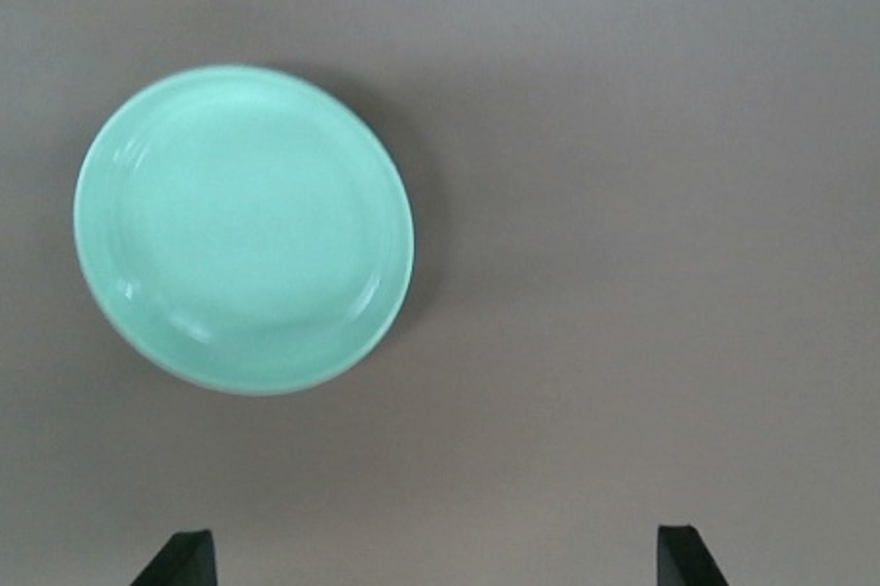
fingertip distance (the light green plate @ (242, 227)) (inches):
13.2
